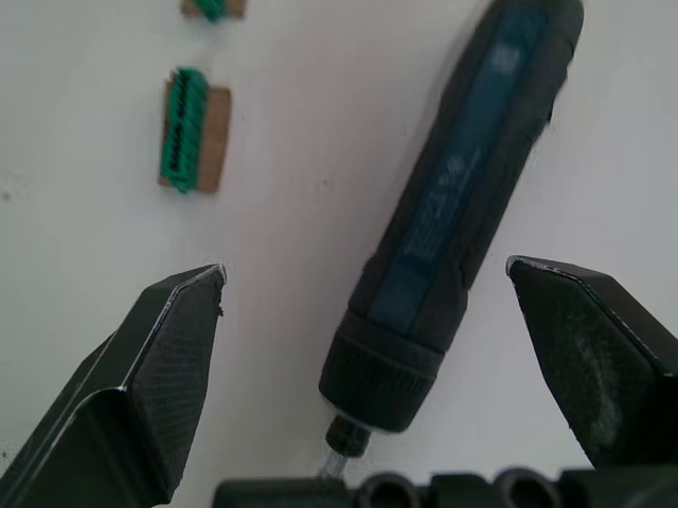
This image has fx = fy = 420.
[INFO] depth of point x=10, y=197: 18 centimeters.
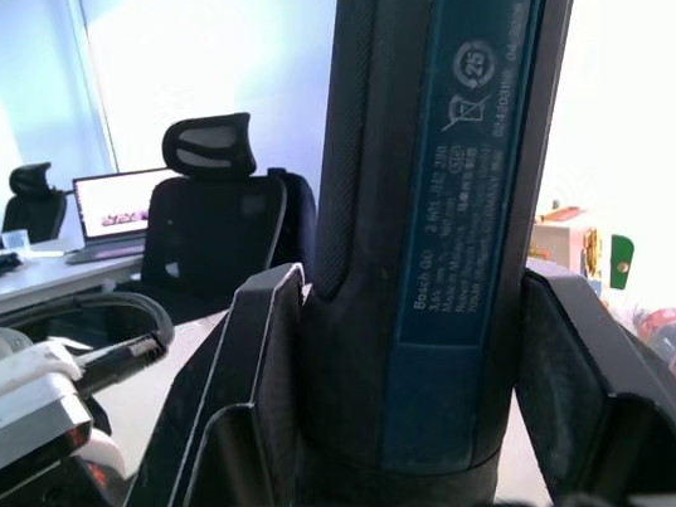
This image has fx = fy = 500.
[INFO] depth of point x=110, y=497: 16 centimeters.
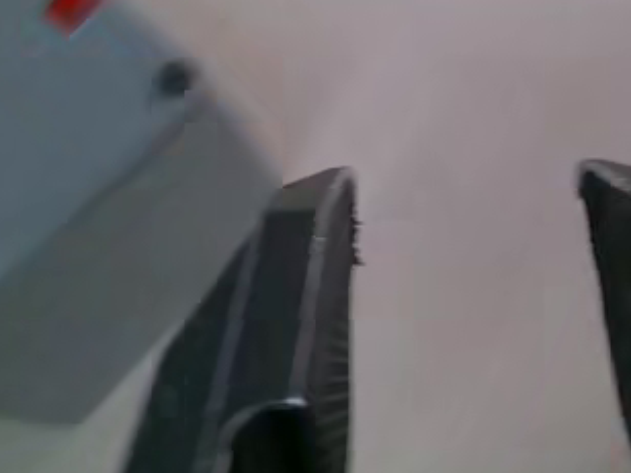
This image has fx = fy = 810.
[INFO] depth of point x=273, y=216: 8 centimeters.
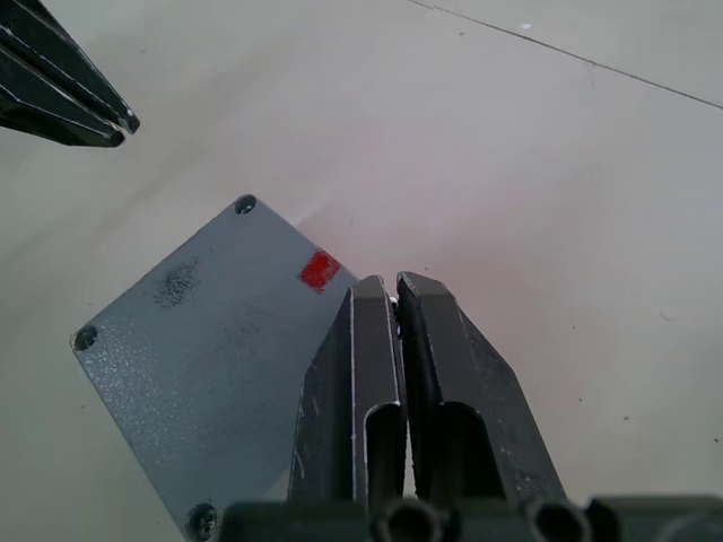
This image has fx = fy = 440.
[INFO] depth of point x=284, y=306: 12 centimeters.
